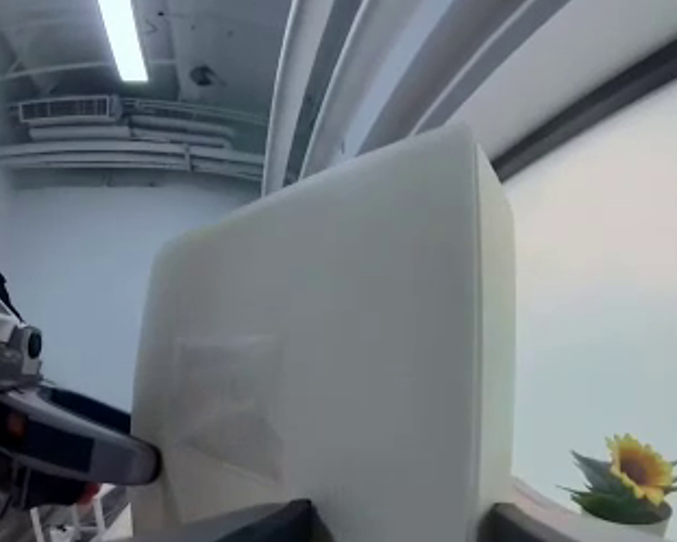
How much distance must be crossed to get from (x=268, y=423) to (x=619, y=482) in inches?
13.97

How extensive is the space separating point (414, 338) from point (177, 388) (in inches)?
4.51

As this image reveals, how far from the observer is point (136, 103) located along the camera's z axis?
2812 millimetres

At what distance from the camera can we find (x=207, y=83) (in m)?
2.389

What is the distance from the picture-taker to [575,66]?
71.2cm

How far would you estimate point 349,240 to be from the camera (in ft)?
0.365

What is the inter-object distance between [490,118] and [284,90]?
76.2 cm

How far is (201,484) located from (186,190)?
3598mm

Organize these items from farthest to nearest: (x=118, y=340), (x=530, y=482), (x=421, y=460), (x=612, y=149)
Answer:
1. (x=118, y=340)
2. (x=530, y=482)
3. (x=612, y=149)
4. (x=421, y=460)

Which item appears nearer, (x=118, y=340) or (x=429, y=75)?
(x=429, y=75)

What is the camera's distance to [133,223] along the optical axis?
3.096 m

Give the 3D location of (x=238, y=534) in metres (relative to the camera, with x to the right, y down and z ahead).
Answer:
(-0.027, 0.060, 0.062)

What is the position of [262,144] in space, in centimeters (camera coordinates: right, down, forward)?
(-72.4, -118.8, 313.7)

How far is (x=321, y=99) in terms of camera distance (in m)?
2.941

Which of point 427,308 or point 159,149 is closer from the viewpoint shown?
point 427,308

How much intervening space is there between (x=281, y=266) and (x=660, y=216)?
93.6cm

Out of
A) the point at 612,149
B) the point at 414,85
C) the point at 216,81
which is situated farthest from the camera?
the point at 216,81

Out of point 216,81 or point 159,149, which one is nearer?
point 216,81

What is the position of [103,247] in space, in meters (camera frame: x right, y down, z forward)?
(-2.245, -0.304, 2.972)

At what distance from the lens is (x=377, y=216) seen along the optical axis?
4.26 inches

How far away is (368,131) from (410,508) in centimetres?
160.6

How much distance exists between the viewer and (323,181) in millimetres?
123

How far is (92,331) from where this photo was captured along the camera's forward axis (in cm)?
273.9
